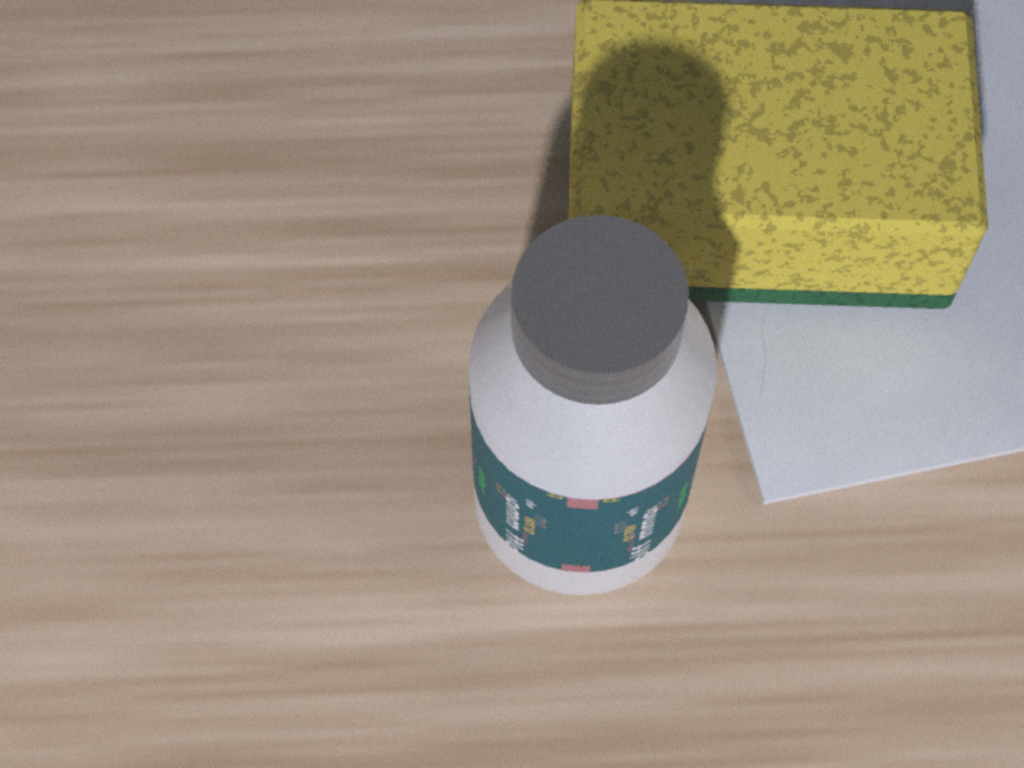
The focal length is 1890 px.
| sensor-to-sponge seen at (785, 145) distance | 15.6 in. |
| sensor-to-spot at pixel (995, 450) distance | 16.1 in. |
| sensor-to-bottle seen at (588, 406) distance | 12.8 in. |
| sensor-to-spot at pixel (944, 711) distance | 15.2 in. |
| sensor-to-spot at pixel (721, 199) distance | 15.4 in. |
